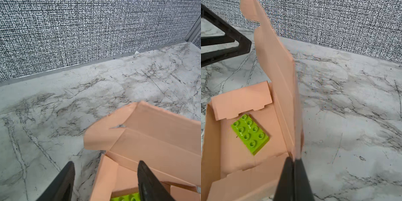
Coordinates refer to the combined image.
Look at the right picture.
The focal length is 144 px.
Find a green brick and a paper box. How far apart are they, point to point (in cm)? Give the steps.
Green brick: pixel (250, 134), depth: about 22.8 cm
Paper box: pixel (230, 158), depth: about 21.4 cm
Difference across the image: about 3.7 cm
Depth difference = 22.8 - 21.4 = 1.4 cm
Straight-line distance = sqrt(difference across the image^2 + depth difference^2) = sqrt(3.7^2 + 1.4^2) = 4.0 cm
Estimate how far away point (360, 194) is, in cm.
18.9
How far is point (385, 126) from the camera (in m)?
0.26
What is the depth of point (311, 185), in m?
0.20
